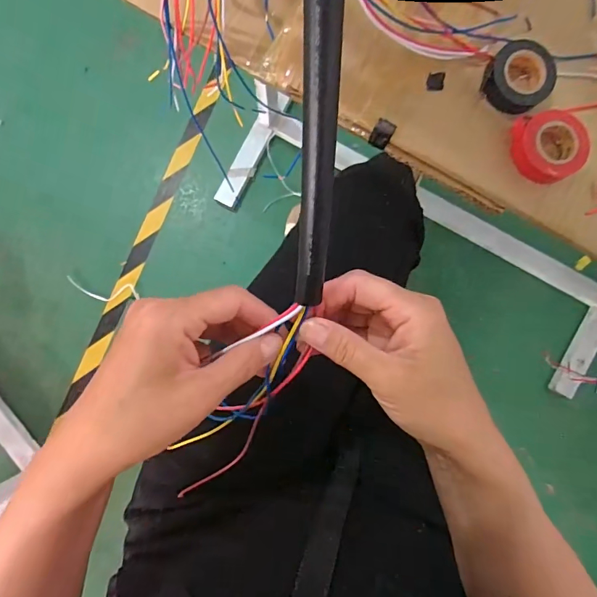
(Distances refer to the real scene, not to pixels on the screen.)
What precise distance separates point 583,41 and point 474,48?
100mm

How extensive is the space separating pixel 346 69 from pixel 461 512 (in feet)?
1.16

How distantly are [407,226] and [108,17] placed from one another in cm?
89.2

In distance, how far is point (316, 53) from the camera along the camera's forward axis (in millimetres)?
152

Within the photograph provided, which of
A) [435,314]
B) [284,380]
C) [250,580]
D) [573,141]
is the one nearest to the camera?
[435,314]

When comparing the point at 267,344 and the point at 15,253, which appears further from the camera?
the point at 15,253

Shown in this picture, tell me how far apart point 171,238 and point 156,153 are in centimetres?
20.6

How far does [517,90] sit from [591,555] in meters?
1.18

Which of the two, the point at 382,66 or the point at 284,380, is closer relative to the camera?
the point at 284,380

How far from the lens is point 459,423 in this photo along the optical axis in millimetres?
227

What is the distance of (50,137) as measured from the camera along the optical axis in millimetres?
973

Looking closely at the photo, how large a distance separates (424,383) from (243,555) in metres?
0.22

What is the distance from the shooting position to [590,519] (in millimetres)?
999

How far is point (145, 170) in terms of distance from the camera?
0.99 metres

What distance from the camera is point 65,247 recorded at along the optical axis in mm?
984

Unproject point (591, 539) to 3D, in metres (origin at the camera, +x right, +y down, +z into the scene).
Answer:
(0.713, 0.587, 1.017)

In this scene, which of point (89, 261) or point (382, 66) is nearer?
point (382, 66)

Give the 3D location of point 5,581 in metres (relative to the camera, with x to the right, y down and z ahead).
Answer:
(-0.159, 0.154, 0.227)

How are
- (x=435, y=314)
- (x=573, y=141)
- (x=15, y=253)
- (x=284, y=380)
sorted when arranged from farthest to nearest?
(x=15, y=253) → (x=573, y=141) → (x=284, y=380) → (x=435, y=314)

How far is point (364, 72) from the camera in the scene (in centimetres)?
36.0

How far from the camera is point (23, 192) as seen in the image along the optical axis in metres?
0.97

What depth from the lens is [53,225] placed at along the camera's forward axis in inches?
38.61

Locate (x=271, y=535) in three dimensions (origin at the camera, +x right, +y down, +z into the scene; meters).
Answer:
(-0.022, 0.187, 0.330)
